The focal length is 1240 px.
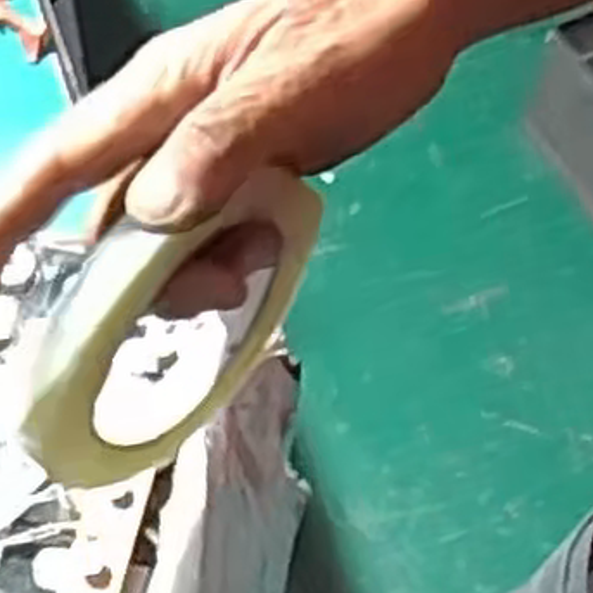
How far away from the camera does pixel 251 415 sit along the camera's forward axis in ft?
1.749

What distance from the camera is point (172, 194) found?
340mm

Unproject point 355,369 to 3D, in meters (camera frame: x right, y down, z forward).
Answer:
(0.077, 0.095, 1.621)

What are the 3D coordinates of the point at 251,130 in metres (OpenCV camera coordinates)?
(-0.012, -0.045, 0.343)

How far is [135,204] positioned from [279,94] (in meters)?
0.050

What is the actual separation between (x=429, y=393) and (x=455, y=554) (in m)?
0.227

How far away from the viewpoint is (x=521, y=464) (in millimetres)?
1561

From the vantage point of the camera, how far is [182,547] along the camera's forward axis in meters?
0.470

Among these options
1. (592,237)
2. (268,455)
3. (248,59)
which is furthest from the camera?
(592,237)

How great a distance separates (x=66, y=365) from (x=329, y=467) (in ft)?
3.993

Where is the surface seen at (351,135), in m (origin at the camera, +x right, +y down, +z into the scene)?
(0.017, -0.050, 0.388)

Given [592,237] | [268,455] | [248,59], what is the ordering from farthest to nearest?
[592,237] → [268,455] → [248,59]

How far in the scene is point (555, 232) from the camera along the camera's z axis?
69.61 inches

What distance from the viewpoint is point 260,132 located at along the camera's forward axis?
345 millimetres

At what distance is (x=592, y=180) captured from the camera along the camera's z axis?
1.666 meters

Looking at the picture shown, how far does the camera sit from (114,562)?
0.453 meters

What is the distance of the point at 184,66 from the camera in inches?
14.00

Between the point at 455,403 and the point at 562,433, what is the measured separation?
14.1 centimetres

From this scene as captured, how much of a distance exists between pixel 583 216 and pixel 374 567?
2.036ft

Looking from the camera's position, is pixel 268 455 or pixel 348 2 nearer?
pixel 348 2

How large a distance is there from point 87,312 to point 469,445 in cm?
126.5
